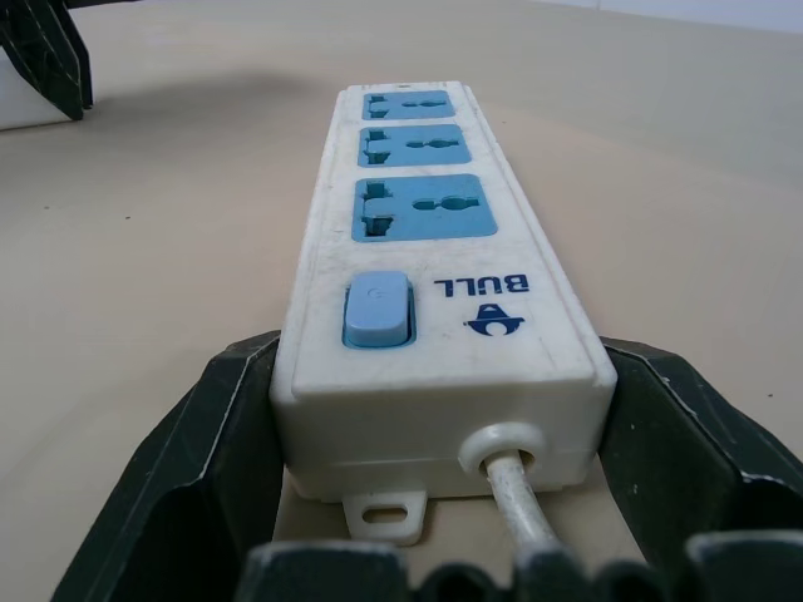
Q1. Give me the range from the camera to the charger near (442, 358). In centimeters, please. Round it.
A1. Around 8 centimeters

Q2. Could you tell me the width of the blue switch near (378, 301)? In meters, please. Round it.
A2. Around 0.01 meters

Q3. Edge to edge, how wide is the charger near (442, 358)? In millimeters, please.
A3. Around 56 millimeters

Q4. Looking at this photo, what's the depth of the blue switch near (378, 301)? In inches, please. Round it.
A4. Around 3 inches

